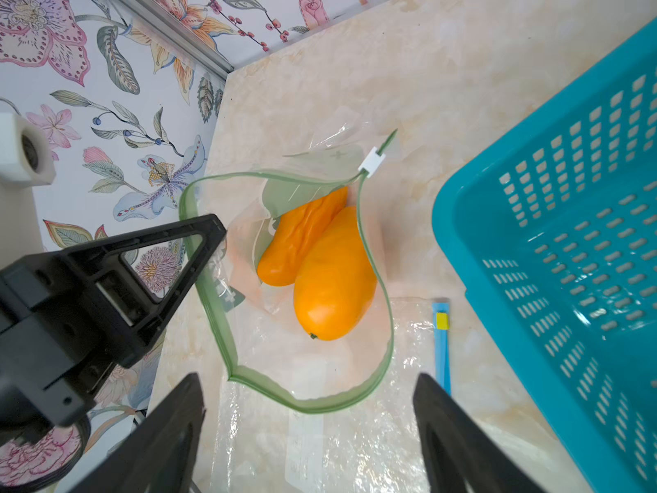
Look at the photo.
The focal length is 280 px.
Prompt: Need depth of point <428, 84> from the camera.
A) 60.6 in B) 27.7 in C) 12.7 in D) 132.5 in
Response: C) 12.7 in

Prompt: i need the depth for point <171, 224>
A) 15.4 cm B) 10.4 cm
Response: A) 15.4 cm

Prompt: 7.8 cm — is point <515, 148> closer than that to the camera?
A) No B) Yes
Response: A) No

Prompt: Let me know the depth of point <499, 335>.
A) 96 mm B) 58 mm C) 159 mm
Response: C) 159 mm

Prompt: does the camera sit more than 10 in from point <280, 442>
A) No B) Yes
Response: B) Yes

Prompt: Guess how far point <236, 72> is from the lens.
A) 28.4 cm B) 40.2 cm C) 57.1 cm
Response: C) 57.1 cm

